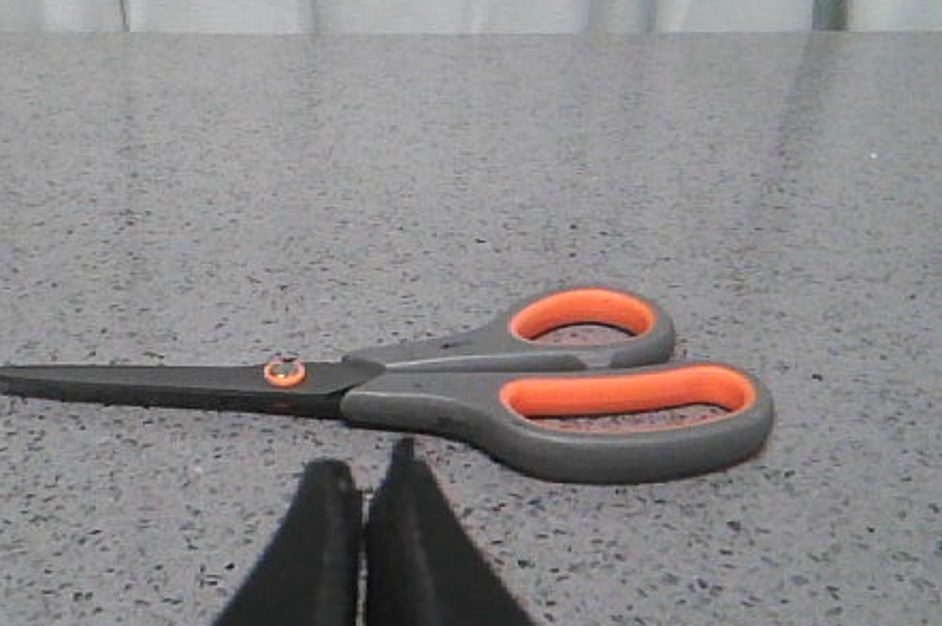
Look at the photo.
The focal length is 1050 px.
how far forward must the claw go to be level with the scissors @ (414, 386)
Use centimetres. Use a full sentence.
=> The axial distance from the jaws to the scissors @ (414, 386) is 13.1 centimetres.
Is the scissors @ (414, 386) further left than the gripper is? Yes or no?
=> No
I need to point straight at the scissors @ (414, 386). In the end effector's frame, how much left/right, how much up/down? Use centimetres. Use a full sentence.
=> The alignment correction needed for the scissors @ (414, 386) in the tool frame is 1.3 centimetres to the right and 5.3 centimetres down.
